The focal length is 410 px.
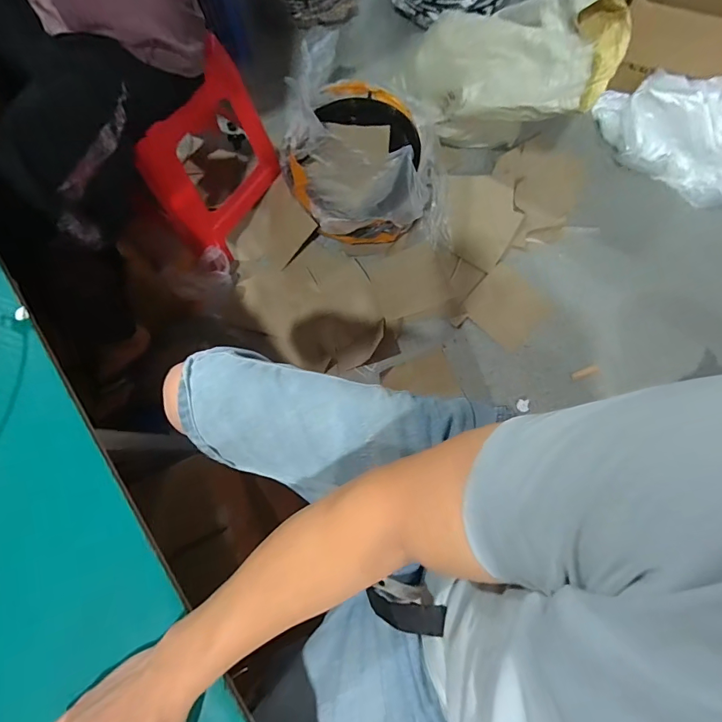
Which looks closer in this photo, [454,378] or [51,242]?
[51,242]

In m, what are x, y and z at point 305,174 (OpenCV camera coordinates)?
(-0.140, -0.472, 1.048)

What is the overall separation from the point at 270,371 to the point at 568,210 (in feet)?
3.712

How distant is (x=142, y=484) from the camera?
0.564m

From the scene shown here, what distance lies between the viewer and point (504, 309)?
1.175 metres

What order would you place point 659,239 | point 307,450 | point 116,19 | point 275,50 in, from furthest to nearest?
point 275,50
point 659,239
point 116,19
point 307,450

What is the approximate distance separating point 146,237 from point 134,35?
50.9cm

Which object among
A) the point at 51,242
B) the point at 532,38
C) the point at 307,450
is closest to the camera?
the point at 307,450

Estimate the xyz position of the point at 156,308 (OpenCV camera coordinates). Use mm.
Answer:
(-504, -129, 1024)

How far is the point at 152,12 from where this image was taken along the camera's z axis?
0.597 m

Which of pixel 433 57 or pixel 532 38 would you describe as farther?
pixel 433 57

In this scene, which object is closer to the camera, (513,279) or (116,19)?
(116,19)

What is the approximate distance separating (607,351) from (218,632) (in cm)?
120.2

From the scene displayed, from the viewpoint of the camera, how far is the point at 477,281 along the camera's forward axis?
1.192 meters

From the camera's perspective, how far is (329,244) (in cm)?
117.9

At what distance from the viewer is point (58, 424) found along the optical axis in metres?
0.460

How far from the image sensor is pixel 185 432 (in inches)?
19.02

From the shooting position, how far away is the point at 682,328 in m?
1.171

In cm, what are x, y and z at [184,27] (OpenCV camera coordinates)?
(-28.2, -53.4, 66.4)

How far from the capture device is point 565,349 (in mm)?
1173

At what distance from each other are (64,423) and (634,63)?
156.7cm

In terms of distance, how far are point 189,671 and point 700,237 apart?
1.591 m

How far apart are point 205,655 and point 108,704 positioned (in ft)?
0.296
